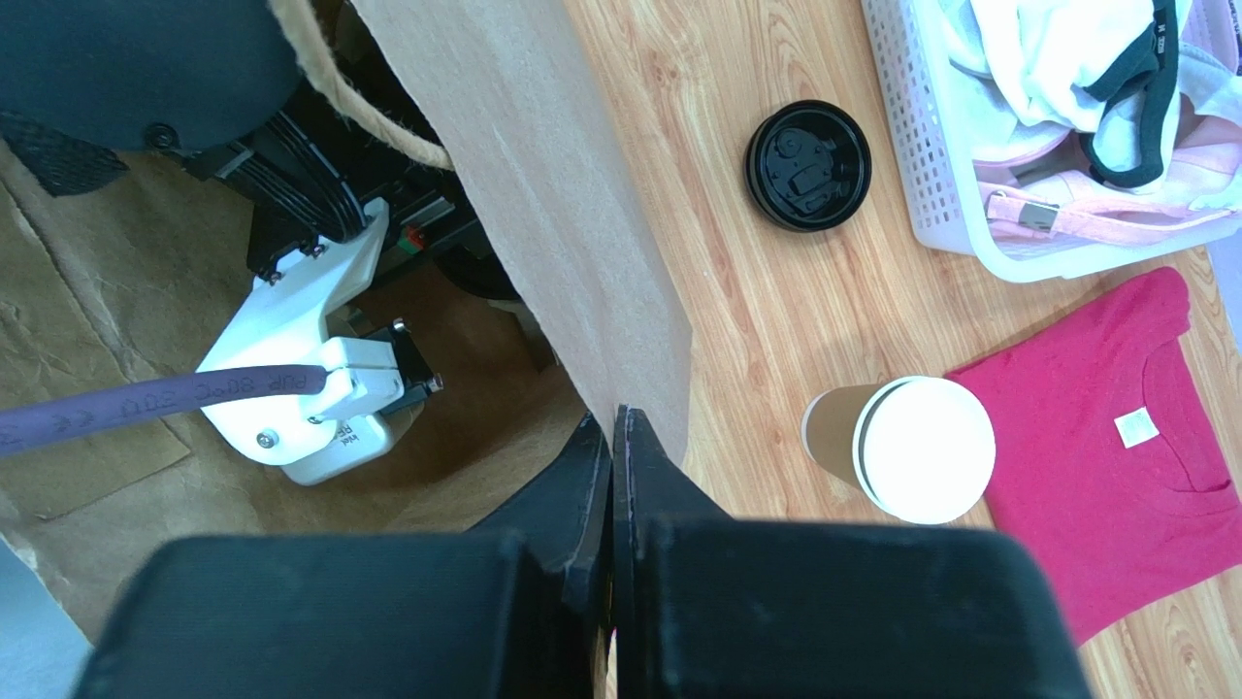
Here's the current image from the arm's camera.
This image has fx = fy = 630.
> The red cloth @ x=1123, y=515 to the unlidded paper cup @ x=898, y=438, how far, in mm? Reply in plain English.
Straight-line distance, the red cloth @ x=1123, y=515 to the unlidded paper cup @ x=898, y=438: 295 millimeters.
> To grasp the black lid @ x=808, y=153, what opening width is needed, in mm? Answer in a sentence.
The physical width of the black lid @ x=808, y=153 comes out to 91 millimeters.
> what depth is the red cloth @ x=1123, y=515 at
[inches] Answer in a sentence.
From the viewpoint of this photo, the red cloth @ x=1123, y=515 is 19.9 inches away.
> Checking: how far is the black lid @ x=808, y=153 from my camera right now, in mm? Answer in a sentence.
The camera sees the black lid @ x=808, y=153 at a depth of 454 millimeters.
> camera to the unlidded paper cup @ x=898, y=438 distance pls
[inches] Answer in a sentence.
The depth of the unlidded paper cup @ x=898, y=438 is 14.5 inches.
